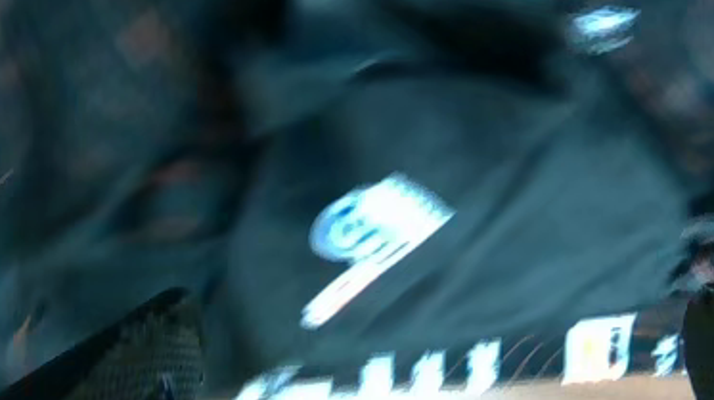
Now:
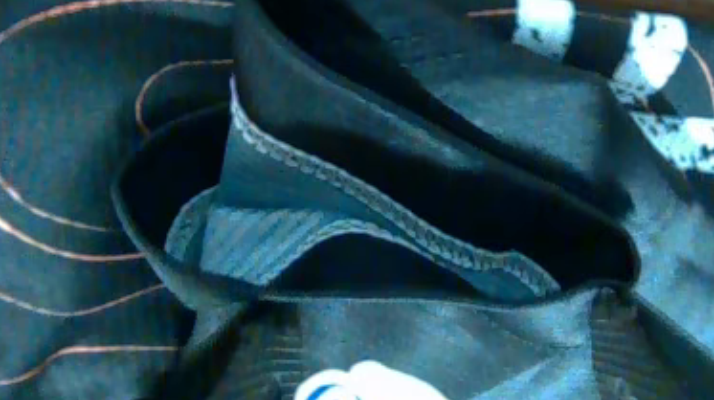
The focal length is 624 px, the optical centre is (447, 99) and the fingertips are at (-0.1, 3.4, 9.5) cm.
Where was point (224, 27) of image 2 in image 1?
out of view
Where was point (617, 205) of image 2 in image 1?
[557, 43]
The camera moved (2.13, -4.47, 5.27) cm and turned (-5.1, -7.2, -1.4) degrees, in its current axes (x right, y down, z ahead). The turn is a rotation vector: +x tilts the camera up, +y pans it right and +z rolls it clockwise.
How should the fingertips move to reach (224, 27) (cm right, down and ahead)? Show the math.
Same point in image 1: out of view, so can't triangulate
Depth ≈ 9.4 cm
Right of the camera = (x - centre x) · depth / focal length = (224 - 447) · 9.4 / 624 = -3.4 cm
Down from the camera = (y - centre y) · depth / focal length = (27 - 99) · 9.4 / 624 = -1.1 cm
Offset = (right, down, depth) - fingertips = (-3.4, -1.1, 9.4) - (-0.1, 3.4, 9.5) = (-3.3, -4.5, -0.1) cm
Between the fingers? no
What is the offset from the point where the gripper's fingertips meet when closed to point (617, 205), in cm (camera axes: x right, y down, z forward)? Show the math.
Same point in image 1: (557, 43)
Lens distortion: small
Corrected for the turn = (557, 43) rotated by (5.1, 7.2, 1.4) degrees = (644, -12)
Shift in y = -12 - 205 = -217 px
Pixels from centre = -12 - 99 = -111 px
Depth = (focal length · move down - pixels from centre · move ahead) / shift = (624 · (-4.47) - (-111) · 5.27) / (-217) = (-2789.28 - (-584.97)) / (-217) = -2204.31 / (-217) = 10.2 cm
Right of the camera = (x - centre x) · depth / focal length = (617 - 447) · 10.2 / 624 = 2.8 cm
Down from the camera = (y - centre y) · depth / focal length = (205 - 99) · 10.2 / 624 = 1.7 cm
Offset = (right, down, depth) - fingertips = (2.8, 1.7, 10.2) - (-0.1, 3.4, 9.5) = (2.9, -1.7, 0.7) cm
Between the fingers? maybe
